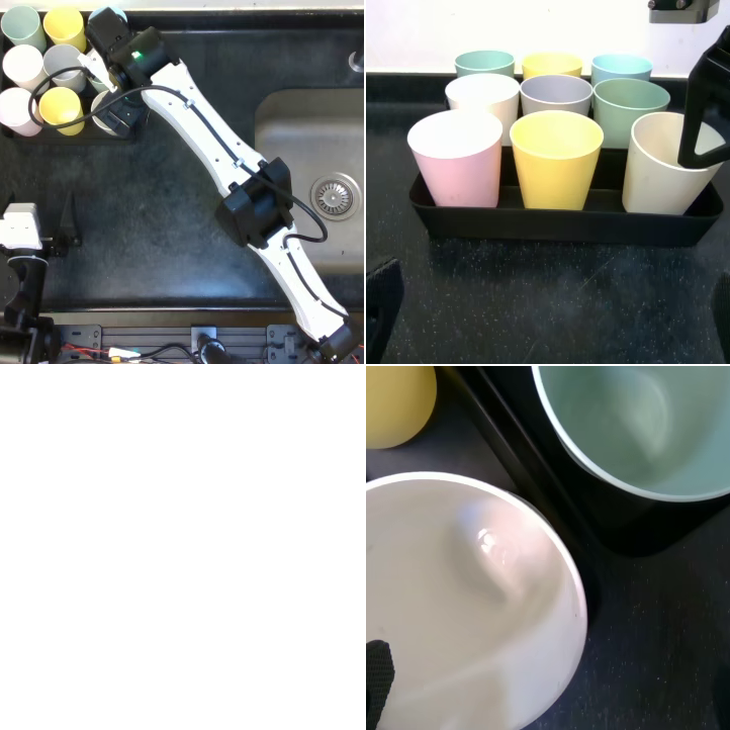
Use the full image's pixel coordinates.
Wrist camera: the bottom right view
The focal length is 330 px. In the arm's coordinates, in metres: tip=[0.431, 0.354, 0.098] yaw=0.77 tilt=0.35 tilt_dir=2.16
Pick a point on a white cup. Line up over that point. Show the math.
White cup: pixel (432, 599)
Spot straight below the gripper: (546, 614)
Gap right in the image ≈ -0.050 m
Gap up in the image ≈ 0.004 m
Image right, in the arm's axes = (cos(yaw), sin(yaw)) = (cos(0.77), sin(0.77)) = (0.718, 0.696)
Image up, in the arm's axes = (-sin(yaw), cos(yaw)) = (-0.696, 0.718)
Move = gap right × image right + gap up × image up = -0.050 × (0.718, 0.696) + 0.004 × (-0.696, 0.718) = (-0.039, -0.032) m
New position = tip + move = (0.431, 0.354) + (-0.039, -0.032) = (0.392, 0.322) m
Distance to move = √((-0.039)² + (-0.032)²) = 0.050 m
Lined up already (within 0.02 m)? 0.050 ≥ 0.02, so no
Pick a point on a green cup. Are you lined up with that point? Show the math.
Green cup: pixel (673, 427)
Spot straight below the gripper: (546, 614)
Gap right in the image ≈ 0.057 m
Gap up in the image ≈ 0.083 m
Image right, in the arm's axes = (cos(yaw), sin(yaw)) = (cos(0.77), sin(0.77)) = (0.718, 0.696)
Image up, in the arm's axes = (-sin(yaw), cos(yaw)) = (-0.696, 0.718)
Move = gap right × image right + gap up × image up = 0.057 × (0.718, 0.696) + 0.083 × (-0.696, 0.718) = (-0.017, 0.099) m
New position = tip + move = (0.431, 0.354) + (-0.017, 0.099) = (0.414, 0.453) m
Distance to move = √((-0.017)² + 0.099²) = 0.100 m
Lined up (within 0.02 m)? 0.100 ≥ 0.02, so no
